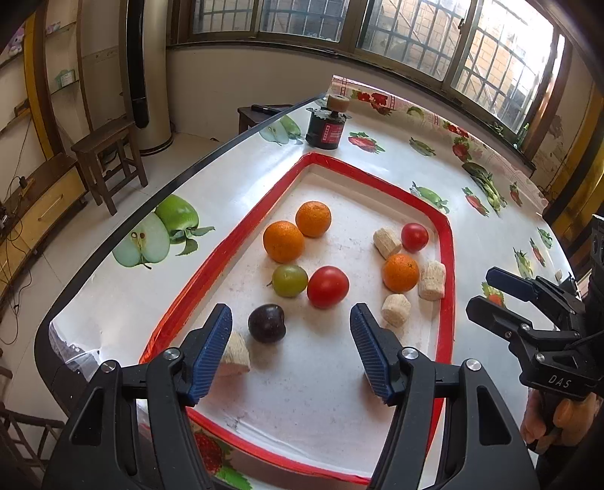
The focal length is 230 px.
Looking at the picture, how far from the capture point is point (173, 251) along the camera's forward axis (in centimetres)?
19.4

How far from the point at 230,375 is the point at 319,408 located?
0.07m

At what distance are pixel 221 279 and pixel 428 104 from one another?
141.6 centimetres

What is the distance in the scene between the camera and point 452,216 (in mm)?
311

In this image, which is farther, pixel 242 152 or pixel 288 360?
pixel 242 152

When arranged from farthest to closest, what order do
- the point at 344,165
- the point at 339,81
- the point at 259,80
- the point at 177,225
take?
the point at 259,80, the point at 339,81, the point at 344,165, the point at 177,225

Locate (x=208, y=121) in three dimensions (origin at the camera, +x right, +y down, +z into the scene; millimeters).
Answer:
(-673, -1036, 1630)

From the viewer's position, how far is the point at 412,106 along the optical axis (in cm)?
44.0

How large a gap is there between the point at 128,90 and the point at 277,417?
1969 millimetres

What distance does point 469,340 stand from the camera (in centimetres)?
18.2

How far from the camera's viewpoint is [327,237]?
0.769 ft

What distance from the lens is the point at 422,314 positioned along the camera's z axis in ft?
0.64

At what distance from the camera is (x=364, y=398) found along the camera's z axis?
0.14m

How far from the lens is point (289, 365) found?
0.504 feet

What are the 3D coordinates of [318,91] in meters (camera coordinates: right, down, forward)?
(0.174, -0.956, 1.186)

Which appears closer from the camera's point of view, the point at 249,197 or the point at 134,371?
the point at 134,371

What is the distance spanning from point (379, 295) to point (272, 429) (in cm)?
14.7

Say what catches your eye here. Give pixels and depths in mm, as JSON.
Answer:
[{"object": "table cover", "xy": [400, 158], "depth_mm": 398}, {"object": "tray", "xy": [446, 241], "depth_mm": 239}]
